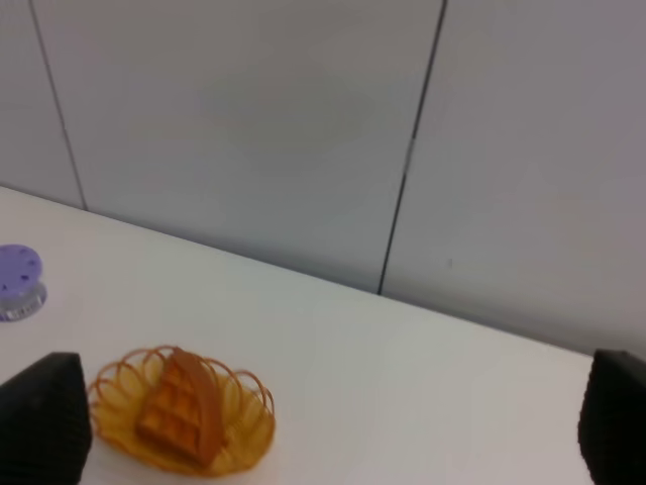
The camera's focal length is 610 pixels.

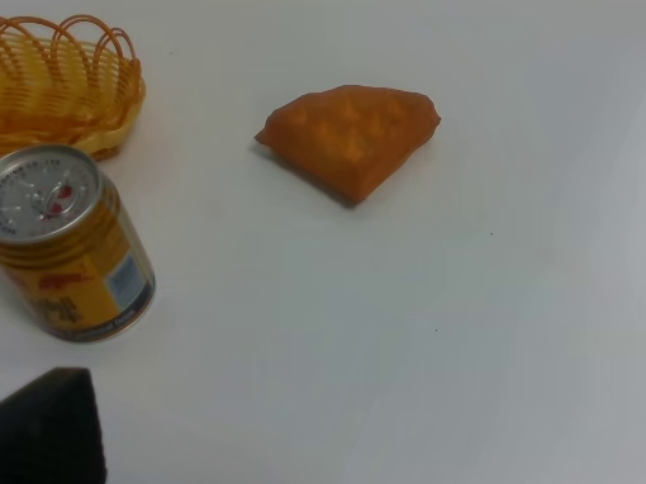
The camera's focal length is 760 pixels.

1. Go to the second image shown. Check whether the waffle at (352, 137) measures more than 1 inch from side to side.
Yes
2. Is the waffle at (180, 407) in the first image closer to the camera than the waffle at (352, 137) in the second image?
No
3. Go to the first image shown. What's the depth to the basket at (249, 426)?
Approximately 23.0 inches
